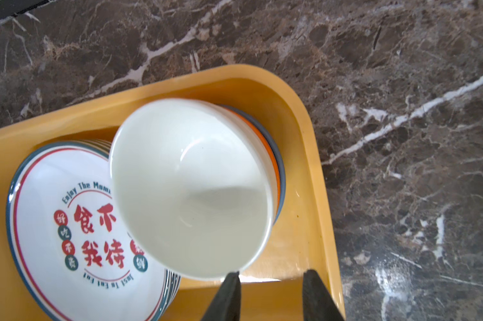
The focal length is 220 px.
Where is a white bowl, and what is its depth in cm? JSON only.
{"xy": [194, 186], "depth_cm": 18.3}
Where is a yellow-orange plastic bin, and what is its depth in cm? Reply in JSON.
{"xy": [245, 87], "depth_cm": 14.9}
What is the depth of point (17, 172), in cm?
21.6
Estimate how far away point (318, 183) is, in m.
0.14
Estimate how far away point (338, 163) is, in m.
0.20
